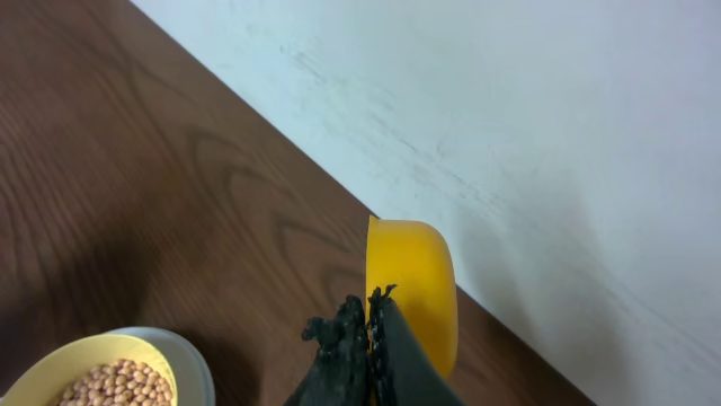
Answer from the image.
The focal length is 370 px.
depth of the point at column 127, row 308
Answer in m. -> The camera is 0.379 meters from the point at column 127, row 308.
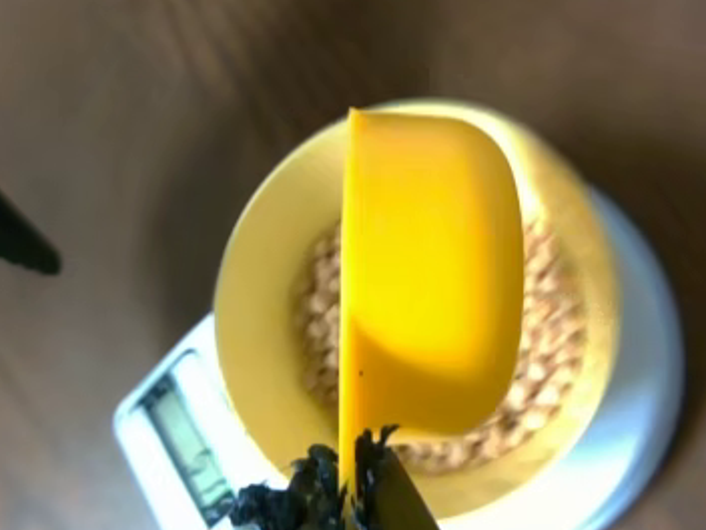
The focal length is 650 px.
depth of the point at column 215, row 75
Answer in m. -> The camera is 0.334 meters from the point at column 215, row 75.
